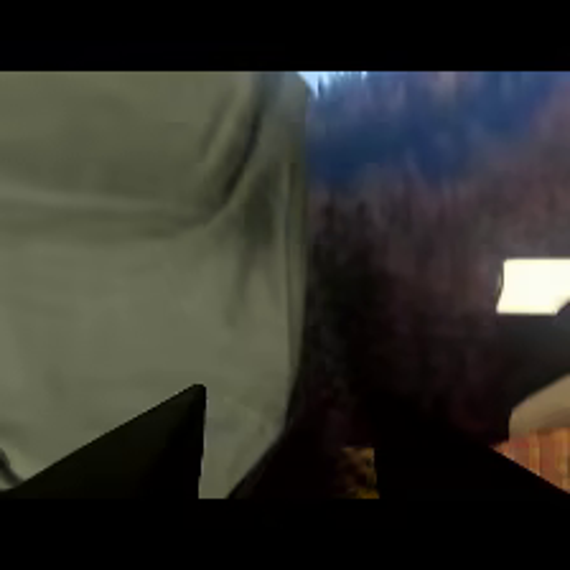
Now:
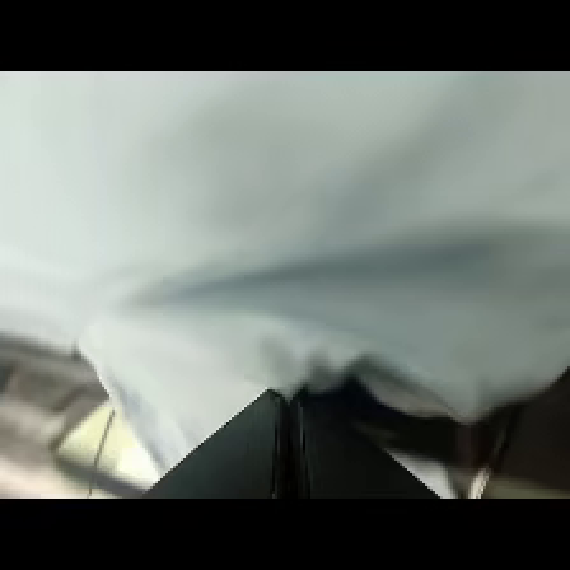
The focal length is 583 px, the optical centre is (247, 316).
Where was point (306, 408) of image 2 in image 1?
on the gripper
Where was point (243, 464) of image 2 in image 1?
on the gripper
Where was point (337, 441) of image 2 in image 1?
on the gripper
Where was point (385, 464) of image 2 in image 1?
on the gripper
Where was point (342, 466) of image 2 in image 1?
on the gripper
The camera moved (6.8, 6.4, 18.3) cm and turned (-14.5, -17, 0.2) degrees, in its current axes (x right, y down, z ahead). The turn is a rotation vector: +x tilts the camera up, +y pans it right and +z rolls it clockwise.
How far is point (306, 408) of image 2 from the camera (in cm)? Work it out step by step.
Same point in image 1: it moves with the camera, so can't triangulate
Depth ≈ 14.4 cm
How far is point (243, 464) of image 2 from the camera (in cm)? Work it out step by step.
Same point in image 1: it moves with the camera, so can't triangulate
Depth ≈ 11.2 cm
